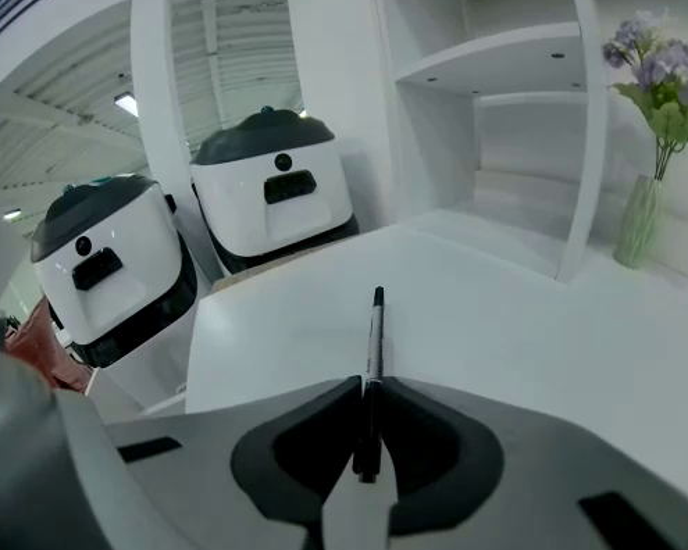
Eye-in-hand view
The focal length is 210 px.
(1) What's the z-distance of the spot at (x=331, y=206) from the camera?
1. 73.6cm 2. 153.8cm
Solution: 1. 73.6cm
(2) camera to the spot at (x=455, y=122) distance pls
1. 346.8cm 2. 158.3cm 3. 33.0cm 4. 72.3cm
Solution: 3. 33.0cm
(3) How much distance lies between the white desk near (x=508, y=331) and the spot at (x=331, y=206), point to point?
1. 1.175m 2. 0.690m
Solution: 2. 0.690m
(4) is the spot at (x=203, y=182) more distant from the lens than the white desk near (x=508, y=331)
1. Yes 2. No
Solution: 1. Yes
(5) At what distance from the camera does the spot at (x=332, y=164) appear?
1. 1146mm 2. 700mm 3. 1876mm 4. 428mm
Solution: 2. 700mm
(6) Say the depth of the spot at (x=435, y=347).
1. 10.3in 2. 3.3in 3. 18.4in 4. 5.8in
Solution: 4. 5.8in
